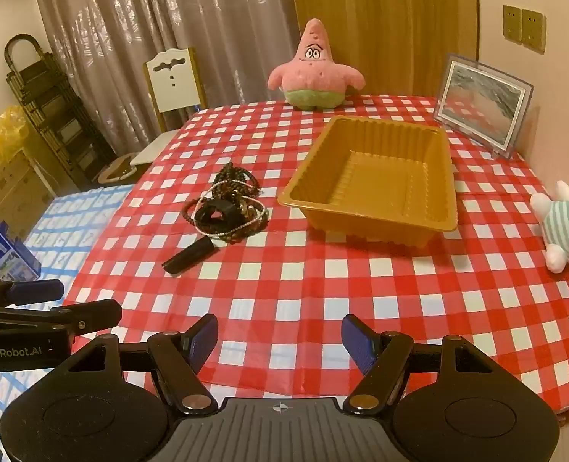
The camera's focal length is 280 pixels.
Query: Tell me the distance from the camera to the spot at pixel 483,130. Give it in centimeters. Answer in JSON.
Result: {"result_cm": 45.9}
Query: distance the spot at pixel 98,123 and the spot at pixel 149,199
Give it in centimeters. Answer in JSON.
Result: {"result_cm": 197.2}
Query: Which is nearer to us in this shot, the spot at pixel 320,176 or the spot at pixel 149,199? Answer in JSON.
Result: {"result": "spot at pixel 320,176"}
